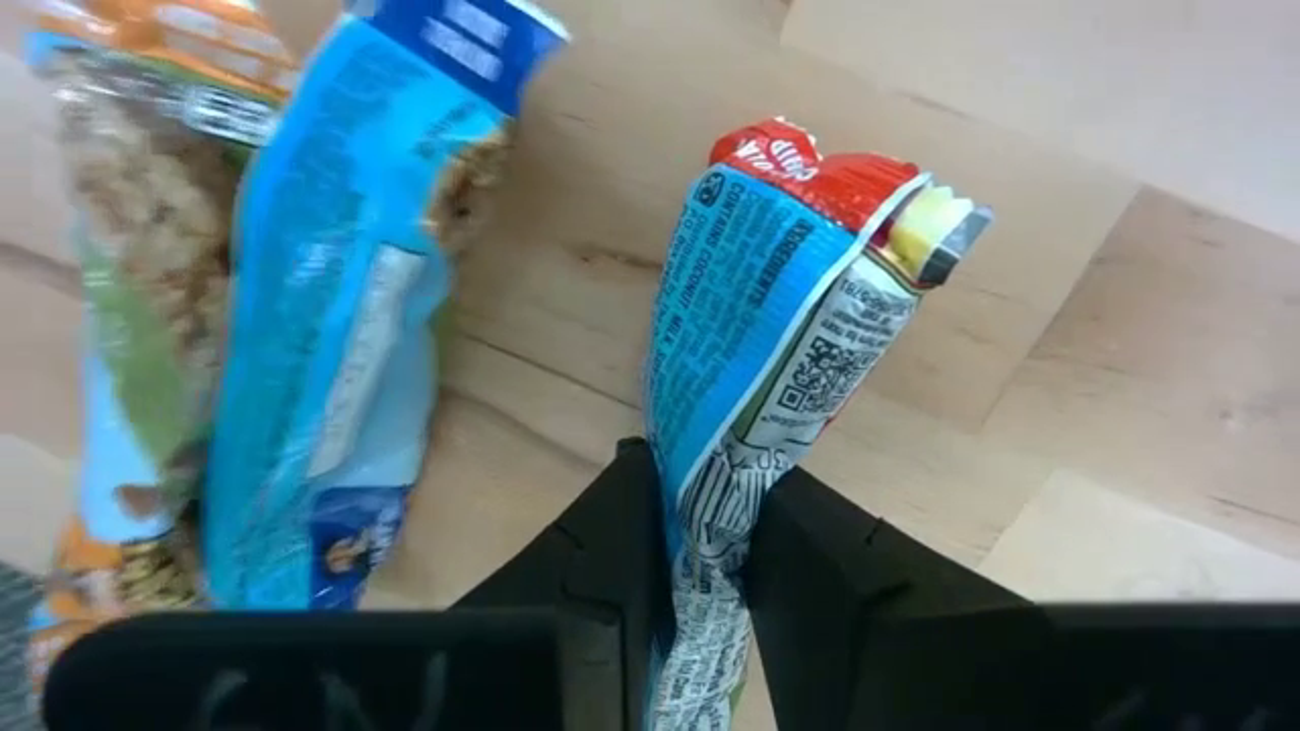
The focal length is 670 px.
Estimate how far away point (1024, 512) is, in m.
0.11
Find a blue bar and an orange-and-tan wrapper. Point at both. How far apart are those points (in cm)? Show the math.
Blue bar: pixel (368, 305), depth: about 9.2 cm
Orange-and-tan wrapper: pixel (133, 346), depth: about 10.1 cm
Gap across the image: about 4.1 cm
Depth gap = 10.1 - 9.2 = 0.9 cm
Straight-line distance = sqrt(gap across the image^2 + depth gap^2) = sqrt(4.1^2 + 0.9^2) = 4.2 cm
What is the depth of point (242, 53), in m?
0.10
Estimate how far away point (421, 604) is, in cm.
14.8
